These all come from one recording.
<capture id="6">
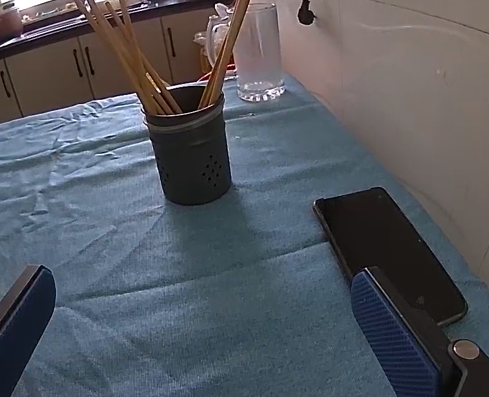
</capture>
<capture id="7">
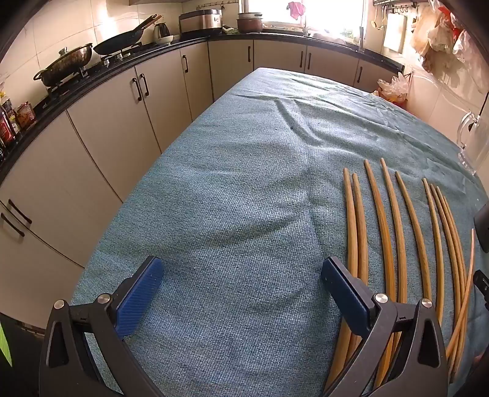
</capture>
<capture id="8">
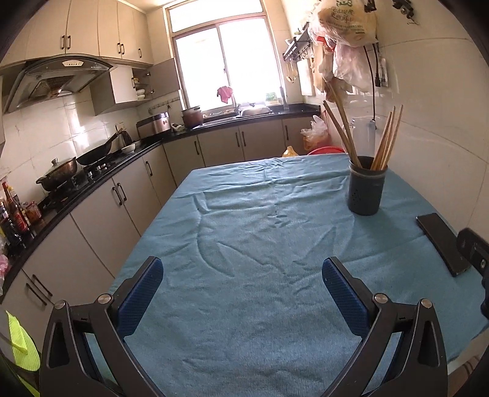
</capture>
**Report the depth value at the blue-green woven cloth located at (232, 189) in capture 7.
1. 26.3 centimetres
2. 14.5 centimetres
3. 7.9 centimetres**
2.

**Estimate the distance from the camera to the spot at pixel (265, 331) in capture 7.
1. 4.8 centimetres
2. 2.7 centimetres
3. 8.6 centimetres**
3.

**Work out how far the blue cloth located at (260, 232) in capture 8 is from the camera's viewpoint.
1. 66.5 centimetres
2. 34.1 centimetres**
2.

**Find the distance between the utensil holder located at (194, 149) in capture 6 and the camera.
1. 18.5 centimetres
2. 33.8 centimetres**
2.

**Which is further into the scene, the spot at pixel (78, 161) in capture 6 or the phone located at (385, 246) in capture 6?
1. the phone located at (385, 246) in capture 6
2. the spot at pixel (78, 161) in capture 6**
2.

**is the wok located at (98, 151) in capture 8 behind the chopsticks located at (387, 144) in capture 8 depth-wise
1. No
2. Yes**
2.

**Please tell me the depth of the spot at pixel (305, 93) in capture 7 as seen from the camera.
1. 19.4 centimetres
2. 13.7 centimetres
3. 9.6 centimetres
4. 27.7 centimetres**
4.

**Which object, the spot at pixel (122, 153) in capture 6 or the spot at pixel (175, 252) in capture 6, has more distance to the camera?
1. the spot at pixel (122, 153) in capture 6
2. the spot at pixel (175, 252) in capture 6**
1.

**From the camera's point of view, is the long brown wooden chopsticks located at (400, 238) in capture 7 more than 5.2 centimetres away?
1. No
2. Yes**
2.

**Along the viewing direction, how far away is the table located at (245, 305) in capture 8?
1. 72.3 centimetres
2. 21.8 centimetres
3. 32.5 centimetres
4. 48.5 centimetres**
2.

